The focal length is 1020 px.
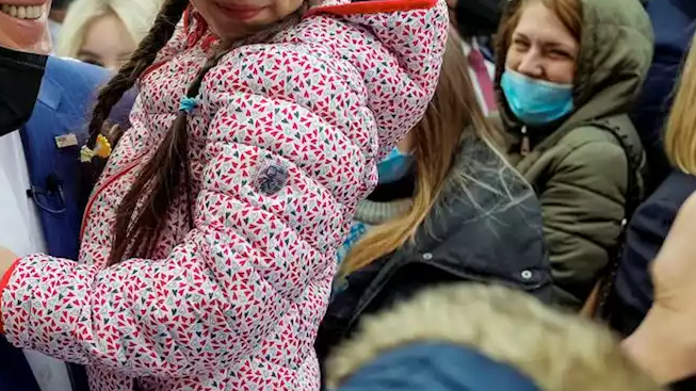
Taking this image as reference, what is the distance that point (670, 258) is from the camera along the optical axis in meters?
0.74

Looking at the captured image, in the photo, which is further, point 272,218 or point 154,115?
point 154,115

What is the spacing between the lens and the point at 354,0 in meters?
1.41

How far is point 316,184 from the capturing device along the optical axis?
111cm

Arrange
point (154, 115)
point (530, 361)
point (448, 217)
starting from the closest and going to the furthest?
point (530, 361), point (154, 115), point (448, 217)

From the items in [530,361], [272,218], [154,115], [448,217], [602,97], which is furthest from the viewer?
[602,97]

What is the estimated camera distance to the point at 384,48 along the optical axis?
1.27 metres

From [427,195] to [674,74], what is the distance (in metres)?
1.09

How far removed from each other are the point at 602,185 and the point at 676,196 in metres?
0.26

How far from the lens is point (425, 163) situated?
218 cm

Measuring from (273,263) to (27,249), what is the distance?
1.25ft

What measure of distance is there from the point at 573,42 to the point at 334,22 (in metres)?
1.56

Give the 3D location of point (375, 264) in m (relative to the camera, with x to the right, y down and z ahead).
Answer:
(0.06, 0.14, 2.16)

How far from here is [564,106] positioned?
2697mm

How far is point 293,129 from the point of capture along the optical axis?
43.0 inches

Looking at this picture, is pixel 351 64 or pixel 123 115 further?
pixel 123 115

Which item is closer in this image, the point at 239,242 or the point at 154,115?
the point at 239,242

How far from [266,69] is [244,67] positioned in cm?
3

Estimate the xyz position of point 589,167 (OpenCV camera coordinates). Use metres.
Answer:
(0.58, -0.07, 2.48)

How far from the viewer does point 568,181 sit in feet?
8.20

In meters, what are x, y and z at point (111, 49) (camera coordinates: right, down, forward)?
(-0.73, -0.45, 3.10)

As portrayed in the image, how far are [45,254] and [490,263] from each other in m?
1.05

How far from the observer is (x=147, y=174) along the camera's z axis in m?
1.20
